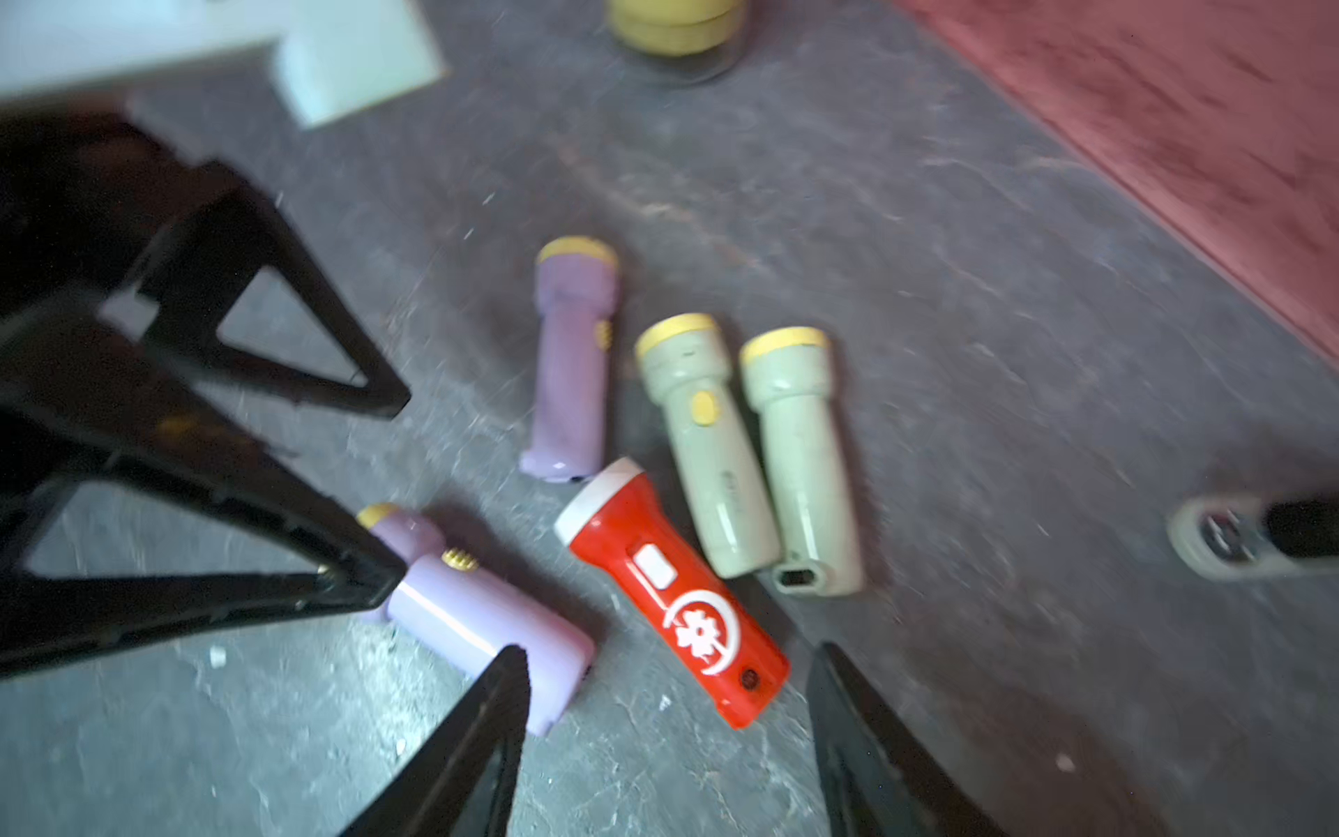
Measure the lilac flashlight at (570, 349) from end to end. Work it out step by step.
Real span ≈ 12.3 cm
Edges: (560, 481), (580, 236)
Span in the image = sqrt((580 - 560)^2 + (481 - 236)^2) = 246 px
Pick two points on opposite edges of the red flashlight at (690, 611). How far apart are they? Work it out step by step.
Real span ≈ 11.4 cm
Edges: (586, 486), (768, 704)
Span in the image = sqrt((768 - 586)^2 + (704 - 486)^2) = 284 px
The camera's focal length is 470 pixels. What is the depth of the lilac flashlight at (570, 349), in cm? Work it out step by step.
Depth = focal length * real span / span in the image = 470 * 12.3 / 246 = 23.5 cm
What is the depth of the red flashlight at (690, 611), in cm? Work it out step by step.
Depth = focal length * real span / span in the image = 470 * 11.4 / 284 = 18.9 cm
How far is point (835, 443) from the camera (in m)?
0.228
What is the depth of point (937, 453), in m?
0.260
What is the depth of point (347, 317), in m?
0.166
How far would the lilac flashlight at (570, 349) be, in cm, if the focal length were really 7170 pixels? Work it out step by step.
Depth = focal length * real span / span in the image = 7170 * 12.3 / 246 = 358.5 cm
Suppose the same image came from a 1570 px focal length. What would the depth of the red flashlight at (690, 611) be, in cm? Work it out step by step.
Depth = focal length * real span / span in the image = 1570 * 11.4 / 284 = 63.0 cm
